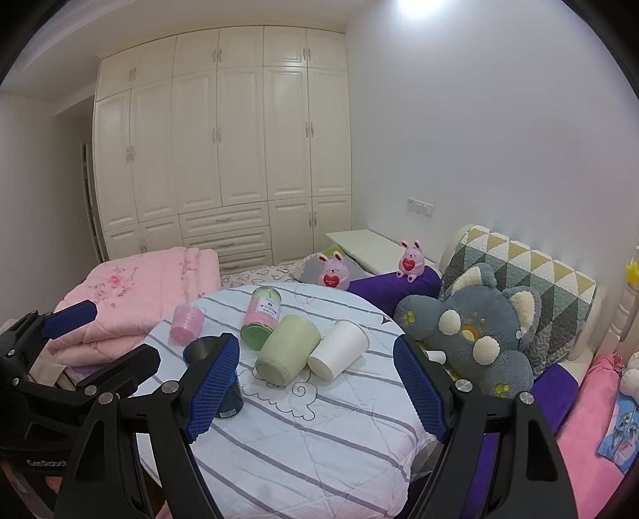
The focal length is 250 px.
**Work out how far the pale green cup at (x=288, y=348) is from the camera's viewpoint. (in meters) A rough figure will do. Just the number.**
0.4

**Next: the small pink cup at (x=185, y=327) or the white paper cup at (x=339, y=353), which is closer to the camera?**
white paper cup

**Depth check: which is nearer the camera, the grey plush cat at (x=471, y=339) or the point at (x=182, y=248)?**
grey plush cat at (x=471, y=339)

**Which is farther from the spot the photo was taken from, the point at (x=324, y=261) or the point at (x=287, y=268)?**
point at (x=287, y=268)

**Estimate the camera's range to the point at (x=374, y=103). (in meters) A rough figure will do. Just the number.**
1.6

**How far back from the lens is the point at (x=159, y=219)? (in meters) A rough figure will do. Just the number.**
1.8

